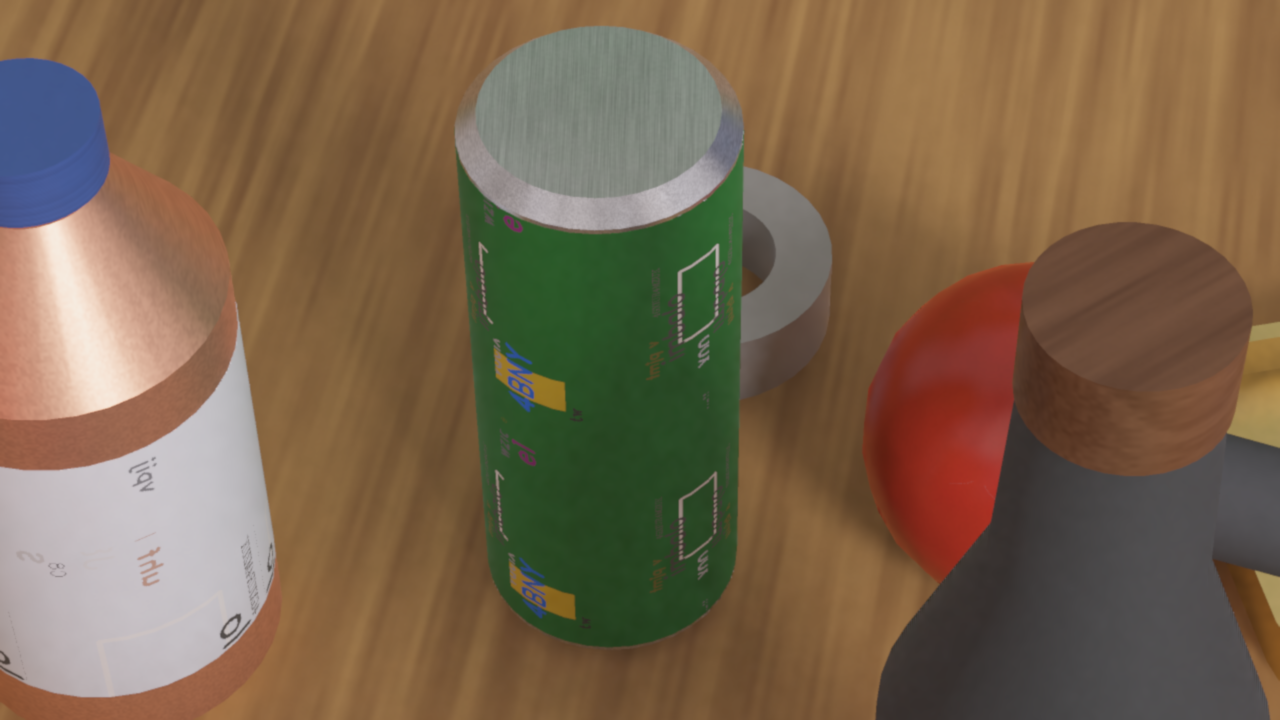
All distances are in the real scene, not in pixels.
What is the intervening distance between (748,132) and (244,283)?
0.127m

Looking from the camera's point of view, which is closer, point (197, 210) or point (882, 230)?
point (197, 210)

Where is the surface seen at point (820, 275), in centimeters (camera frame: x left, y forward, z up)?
(-4.0, 70.8, 1.9)

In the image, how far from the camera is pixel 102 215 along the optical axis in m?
0.573

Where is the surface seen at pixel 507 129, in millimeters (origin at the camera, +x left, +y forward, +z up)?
(24, 576, 42)

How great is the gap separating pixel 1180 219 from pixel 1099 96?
1.74 inches

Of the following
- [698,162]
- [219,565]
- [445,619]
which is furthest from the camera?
[445,619]

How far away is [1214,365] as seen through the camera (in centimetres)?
40.8

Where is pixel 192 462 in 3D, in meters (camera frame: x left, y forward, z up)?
(0.085, 0.602, -0.019)

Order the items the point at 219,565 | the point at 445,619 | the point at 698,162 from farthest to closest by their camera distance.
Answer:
the point at 445,619 → the point at 219,565 → the point at 698,162

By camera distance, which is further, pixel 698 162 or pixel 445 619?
pixel 445 619

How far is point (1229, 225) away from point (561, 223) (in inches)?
9.20

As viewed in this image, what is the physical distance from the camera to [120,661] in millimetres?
632

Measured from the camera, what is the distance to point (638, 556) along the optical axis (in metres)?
0.637

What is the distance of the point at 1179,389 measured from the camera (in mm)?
406

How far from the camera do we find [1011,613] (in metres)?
0.450

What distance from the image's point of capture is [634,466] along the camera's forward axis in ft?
2.019

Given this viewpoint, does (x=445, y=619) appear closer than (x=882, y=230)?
Yes

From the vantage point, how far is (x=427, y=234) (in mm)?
744

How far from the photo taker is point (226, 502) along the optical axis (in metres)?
0.620

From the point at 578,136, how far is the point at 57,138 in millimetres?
93

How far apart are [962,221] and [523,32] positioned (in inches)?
4.87

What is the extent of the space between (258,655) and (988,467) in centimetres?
15.7
